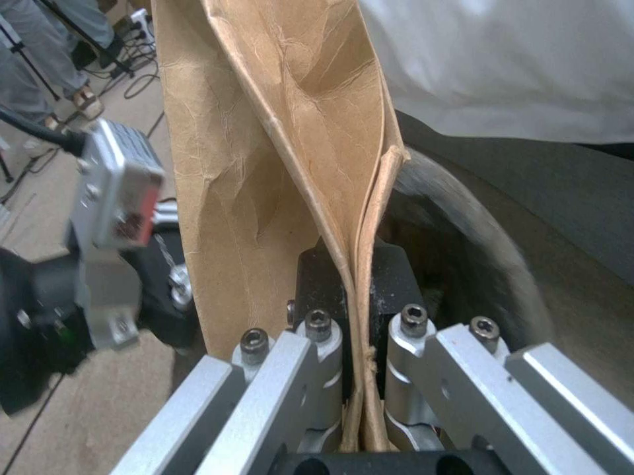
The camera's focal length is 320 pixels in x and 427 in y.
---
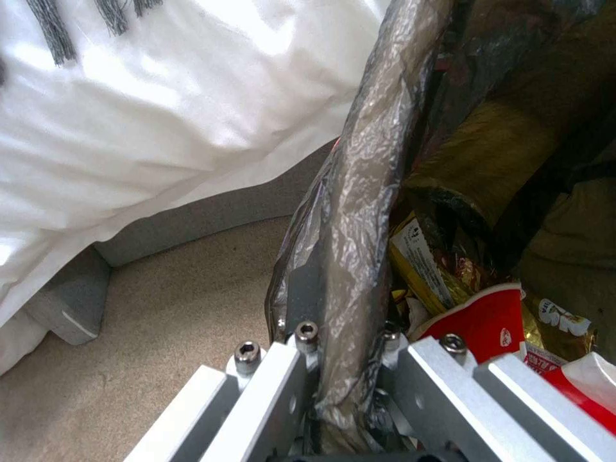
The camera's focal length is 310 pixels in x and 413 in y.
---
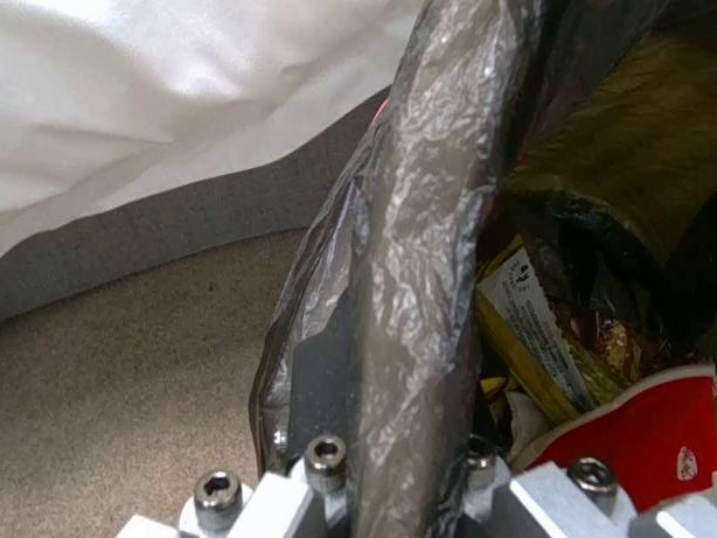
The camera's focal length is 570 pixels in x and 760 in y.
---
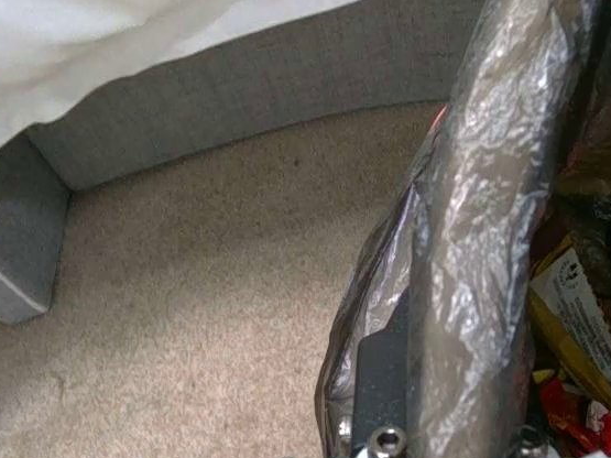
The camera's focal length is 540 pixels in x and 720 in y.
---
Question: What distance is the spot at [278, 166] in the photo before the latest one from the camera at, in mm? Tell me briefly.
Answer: About 643 mm.

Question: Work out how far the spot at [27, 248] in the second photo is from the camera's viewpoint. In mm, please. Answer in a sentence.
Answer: It's 414 mm away.

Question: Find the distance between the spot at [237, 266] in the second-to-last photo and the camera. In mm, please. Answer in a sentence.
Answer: Its depth is about 680 mm.

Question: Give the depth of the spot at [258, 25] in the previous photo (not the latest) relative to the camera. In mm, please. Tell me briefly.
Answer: Depth: 357 mm.

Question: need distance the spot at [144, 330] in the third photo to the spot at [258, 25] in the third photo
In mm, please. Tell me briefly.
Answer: ~390 mm

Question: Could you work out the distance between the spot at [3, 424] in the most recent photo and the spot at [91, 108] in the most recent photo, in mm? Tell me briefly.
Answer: Looks like 272 mm.

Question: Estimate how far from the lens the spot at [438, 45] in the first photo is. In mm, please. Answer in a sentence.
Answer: The camera is 374 mm from the spot at [438, 45] in the first photo.

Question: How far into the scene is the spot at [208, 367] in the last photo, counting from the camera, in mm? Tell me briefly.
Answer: Maybe 541 mm.

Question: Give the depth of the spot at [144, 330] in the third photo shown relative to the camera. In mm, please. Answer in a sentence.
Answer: I'd say 653 mm.

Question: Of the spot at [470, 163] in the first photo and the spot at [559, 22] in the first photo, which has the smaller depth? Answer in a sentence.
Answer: The spot at [559, 22] in the first photo is closer.

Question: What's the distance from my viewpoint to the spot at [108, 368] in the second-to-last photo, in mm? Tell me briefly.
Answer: 636 mm, roughly.

